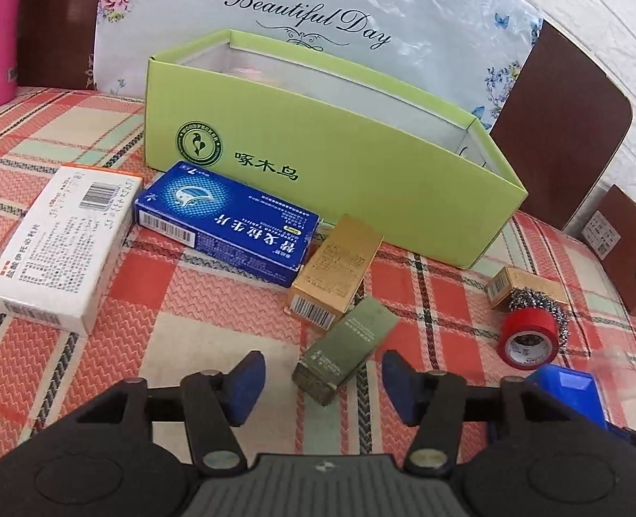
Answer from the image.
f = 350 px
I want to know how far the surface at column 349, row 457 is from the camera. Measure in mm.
59

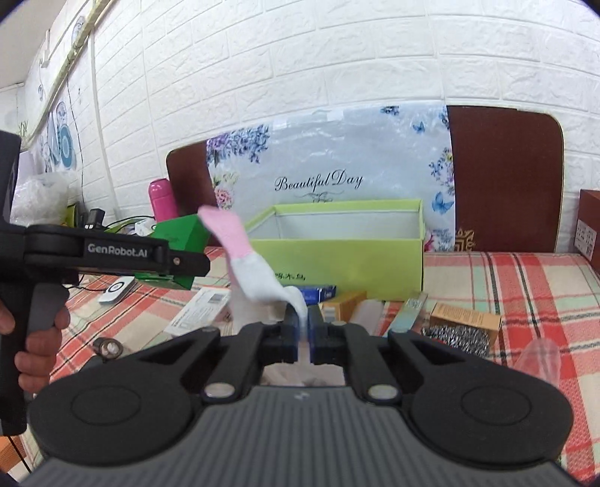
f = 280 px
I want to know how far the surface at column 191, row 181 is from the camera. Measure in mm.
627

